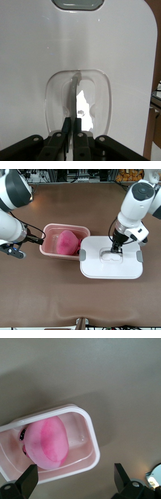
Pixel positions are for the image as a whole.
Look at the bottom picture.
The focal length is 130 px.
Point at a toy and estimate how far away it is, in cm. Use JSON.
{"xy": [45, 442], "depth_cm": 39.6}
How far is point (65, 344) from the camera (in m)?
0.432
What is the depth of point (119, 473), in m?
0.125
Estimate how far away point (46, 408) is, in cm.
50.2
